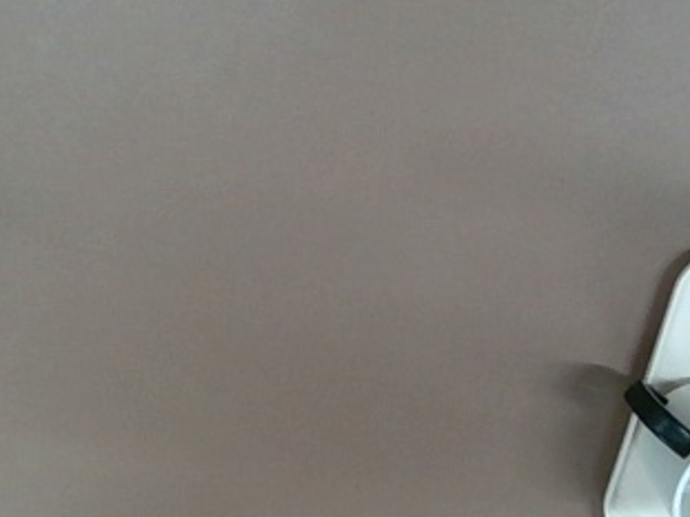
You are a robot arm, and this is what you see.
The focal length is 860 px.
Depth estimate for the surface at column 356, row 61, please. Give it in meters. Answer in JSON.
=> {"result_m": 0.516}
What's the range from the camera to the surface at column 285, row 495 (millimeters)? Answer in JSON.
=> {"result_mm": 587}
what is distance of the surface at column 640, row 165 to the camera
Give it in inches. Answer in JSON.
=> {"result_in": 20.8}
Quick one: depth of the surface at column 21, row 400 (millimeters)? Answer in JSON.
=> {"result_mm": 571}
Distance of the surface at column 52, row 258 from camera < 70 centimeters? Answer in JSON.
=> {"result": true}
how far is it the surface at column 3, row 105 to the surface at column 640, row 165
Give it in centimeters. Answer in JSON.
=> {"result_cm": 38.7}
